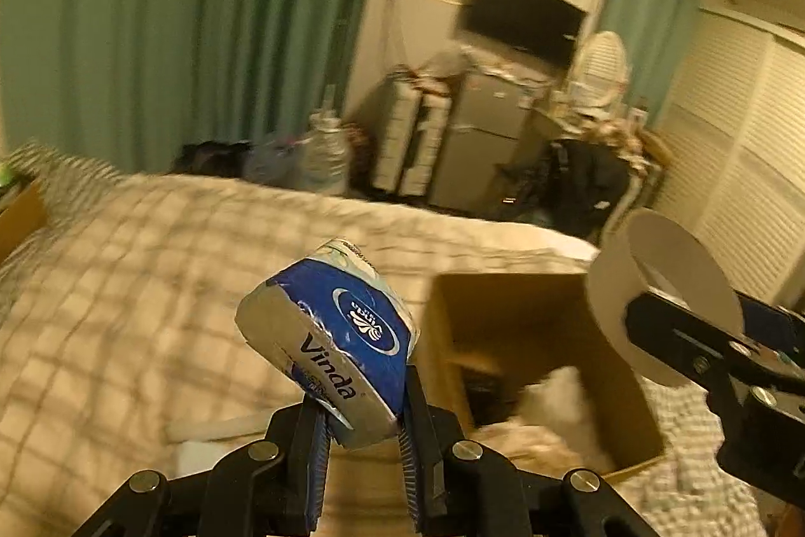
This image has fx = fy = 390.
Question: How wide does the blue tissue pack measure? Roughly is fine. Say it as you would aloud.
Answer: five centimetres

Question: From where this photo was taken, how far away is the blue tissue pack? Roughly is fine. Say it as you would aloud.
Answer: nine centimetres

